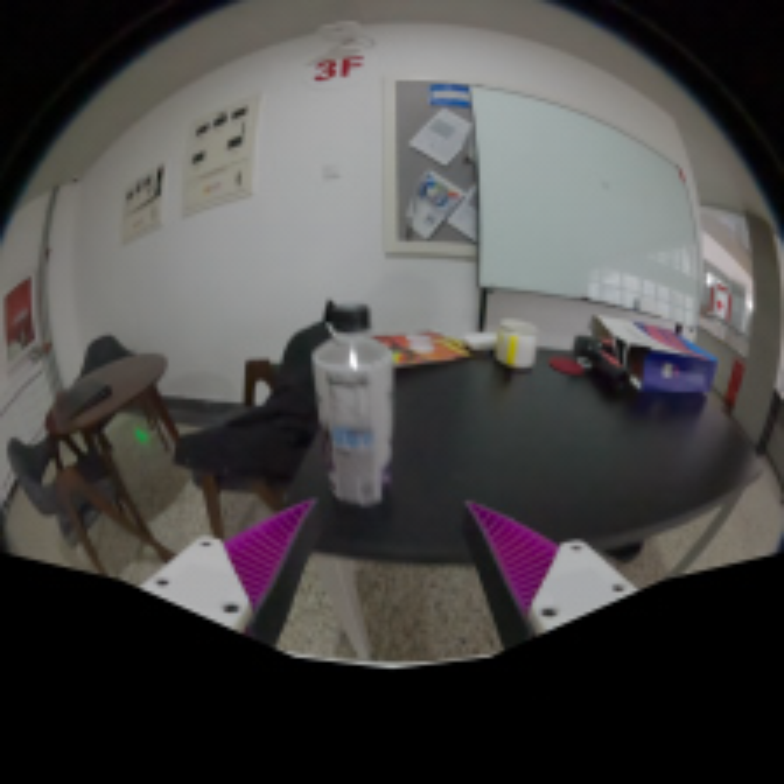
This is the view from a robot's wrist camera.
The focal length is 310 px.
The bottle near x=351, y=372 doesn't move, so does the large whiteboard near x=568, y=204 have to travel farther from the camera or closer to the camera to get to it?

closer

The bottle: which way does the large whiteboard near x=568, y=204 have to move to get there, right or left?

left

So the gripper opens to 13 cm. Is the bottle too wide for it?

nope

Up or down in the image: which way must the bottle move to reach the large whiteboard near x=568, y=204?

up

